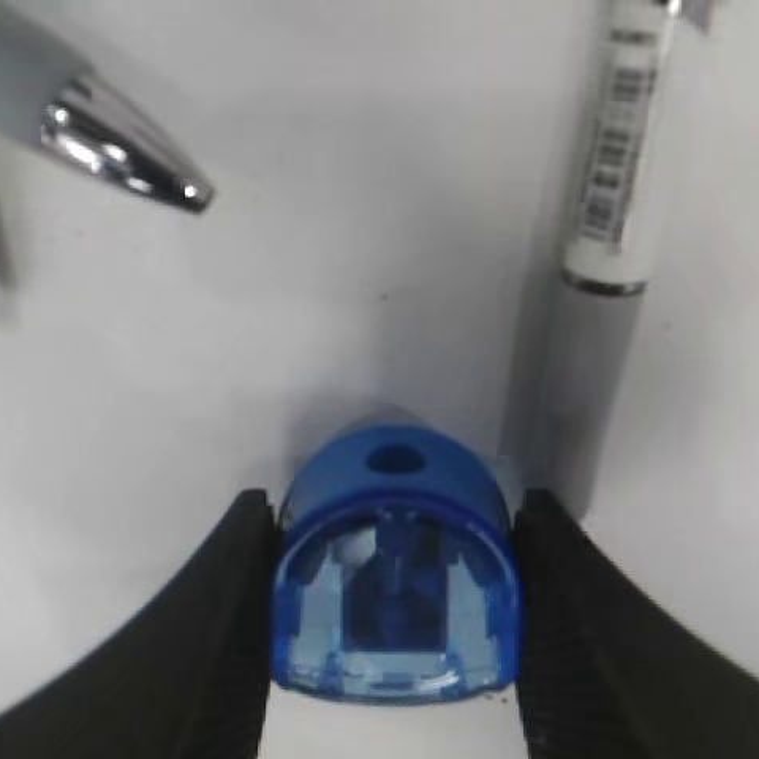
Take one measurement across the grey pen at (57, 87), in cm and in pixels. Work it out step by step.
Real size ≈ 1.1 cm
Endpoints: (24, 144), (78, 53)
Apparent size = √((78 − 24)² + (144 − 53)²) = 106 px
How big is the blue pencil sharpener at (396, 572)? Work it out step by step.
Real size ≈ 3.8 cm
Endpoints: (396, 424), (396, 702)
Apparent size = 702 − 424 = 278 px
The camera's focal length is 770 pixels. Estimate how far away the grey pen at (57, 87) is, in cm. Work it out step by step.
Distance = focal length × real size / apparent size = 770 × 1.1 / 106 = 8.0 cm
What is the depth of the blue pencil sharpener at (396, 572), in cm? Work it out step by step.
Distance = focal length × real size / apparent size = 770 × 3.8 / 278 = 10.5 cm
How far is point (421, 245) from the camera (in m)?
0.111
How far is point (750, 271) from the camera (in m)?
0.116
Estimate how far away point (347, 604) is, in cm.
10.3
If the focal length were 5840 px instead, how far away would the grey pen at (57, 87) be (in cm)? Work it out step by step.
Distance = focal length × real size / apparent size = 5840 × 1.1 / 106 = 60.6 cm
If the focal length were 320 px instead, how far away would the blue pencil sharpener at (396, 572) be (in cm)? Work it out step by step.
Distance = focal length × real size / apparent size = 320 × 3.8 / 278 = 4.4 cm
